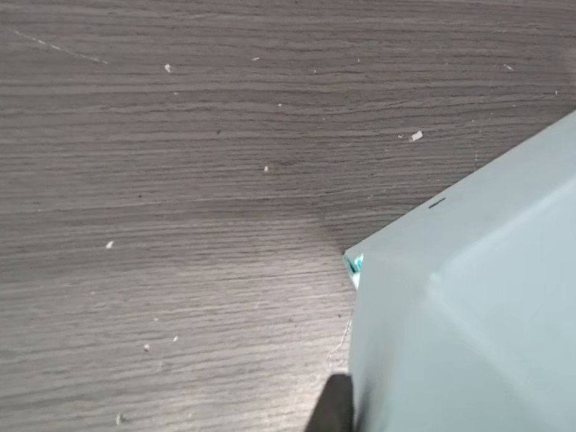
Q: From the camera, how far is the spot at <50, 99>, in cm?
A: Approximately 19.1 cm
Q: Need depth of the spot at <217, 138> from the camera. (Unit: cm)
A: Approximately 19.3 cm
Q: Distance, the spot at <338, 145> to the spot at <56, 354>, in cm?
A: Approximately 13.8 cm
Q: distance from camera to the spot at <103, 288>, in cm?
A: Approximately 19.7 cm
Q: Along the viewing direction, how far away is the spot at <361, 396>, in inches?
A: Approximately 3.7 in
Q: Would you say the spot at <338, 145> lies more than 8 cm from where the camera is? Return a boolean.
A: True
